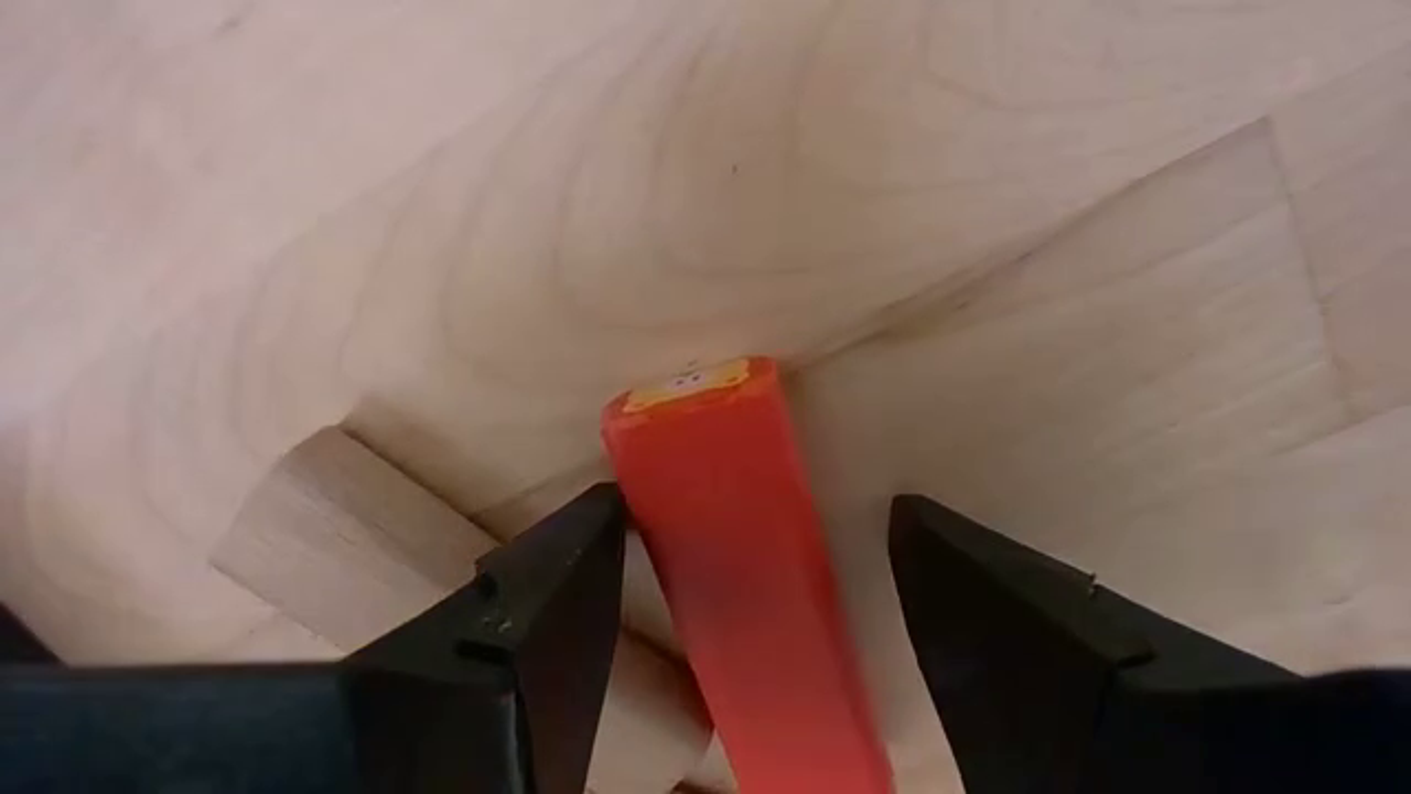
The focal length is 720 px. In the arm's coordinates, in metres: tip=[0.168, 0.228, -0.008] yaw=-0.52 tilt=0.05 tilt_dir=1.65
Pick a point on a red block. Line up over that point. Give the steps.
Red block: at (728, 552)
Going straight down, the gripper lands at: (777, 528)
Offset right in the image: about -0.007 m
Offset up in the image: about 0.003 m
Image right, in the arm's axes = (cos(yaw), sin(yaw)) = (cos(-0.52), sin(-0.52)) = (0.868, -0.497)
Image up, in the arm's axes = (-sin(yaw), cos(yaw)) = (0.497, 0.868)
Move = offset right * image right + offset up * image up = -0.007 * (0.868, -0.497) + 0.003 * (0.497, 0.868) = (-0.005, 0.006) m
Goal = tip + move = (0.168, 0.228) + (-0.005, 0.006) = (0.163, 0.234) m
Distance to move = sqrt((-0.005)^2 + 0.006^2) = 0.008 m
Lined up before the move (within 0.02 m)? 0.008 < 0.02, so yes
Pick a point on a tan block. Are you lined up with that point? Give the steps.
Tan block: at (331, 519)
Going straight down, the gripper lands at: (777, 528)
Offset right in the image: about -0.059 m
Offset up in the image: about 0.009 m
Image right, in the arm's axes = (cos(yaw), sin(yaw)) = (cos(-0.52), sin(-0.52)) = (0.868, -0.497)
Image up, in the arm's axes = (-sin(yaw), cos(yaw)) = (0.497, 0.868)
Move = offset right * image right + offset up * image up = -0.059 * (0.868, -0.497) + 0.009 * (0.497, 0.868) = (-0.047, 0.037) m
Goal = tip + move = (0.168, 0.228) + (-0.047, 0.037) = (0.121, 0.265) m
Distance to move = sqrt((-0.047)^2 + 0.037^2) = 0.060 m
Lined up (within 0.02 m)? 0.060 >= 0.02, so no
